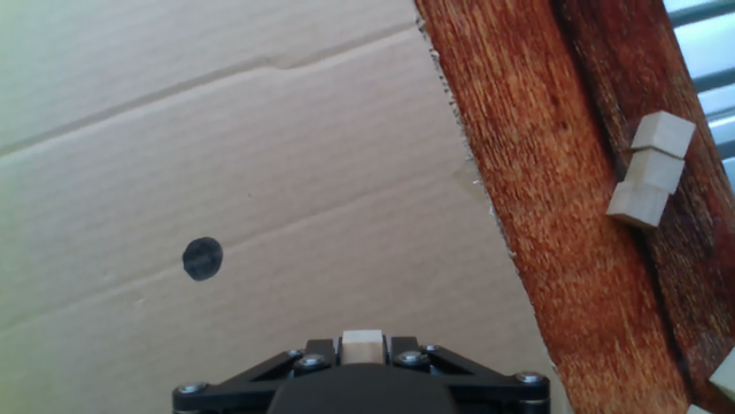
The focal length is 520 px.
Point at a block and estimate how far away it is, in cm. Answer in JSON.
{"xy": [664, 131], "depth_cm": 27.5}
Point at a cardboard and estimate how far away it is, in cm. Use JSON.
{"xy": [238, 121], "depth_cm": 28.0}
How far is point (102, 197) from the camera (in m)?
0.28
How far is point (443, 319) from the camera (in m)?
0.28
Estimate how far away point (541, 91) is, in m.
0.29
